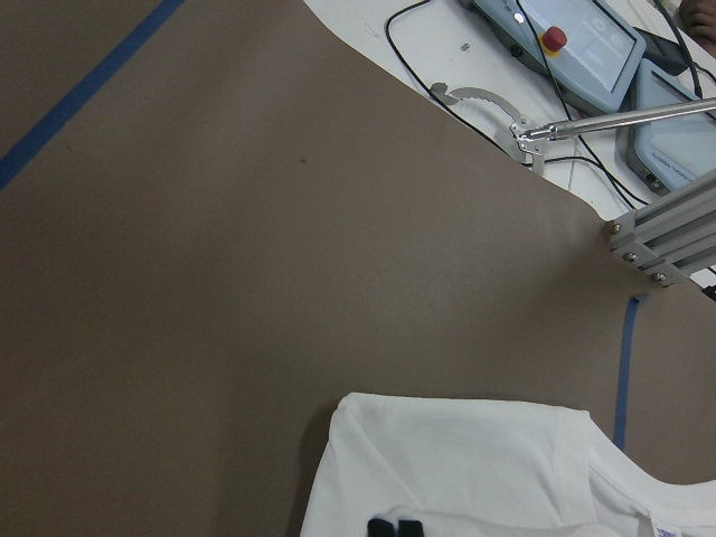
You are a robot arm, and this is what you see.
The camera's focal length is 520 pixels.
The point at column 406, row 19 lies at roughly 0.602 meters from the camera.
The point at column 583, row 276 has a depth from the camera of 0.402 meters.
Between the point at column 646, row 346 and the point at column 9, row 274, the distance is 0.422 meters.
